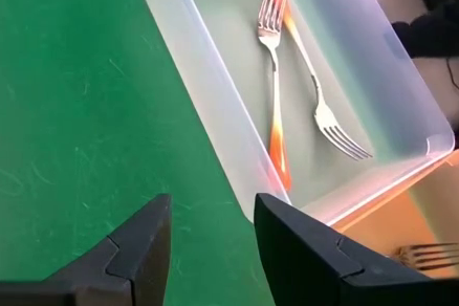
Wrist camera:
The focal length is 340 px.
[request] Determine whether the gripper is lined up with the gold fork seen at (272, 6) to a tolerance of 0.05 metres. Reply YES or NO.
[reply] NO.
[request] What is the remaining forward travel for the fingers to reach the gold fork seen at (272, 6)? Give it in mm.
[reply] 278 millimetres.
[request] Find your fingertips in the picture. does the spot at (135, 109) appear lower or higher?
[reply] Higher.
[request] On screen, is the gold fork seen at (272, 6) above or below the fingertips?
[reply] Above.
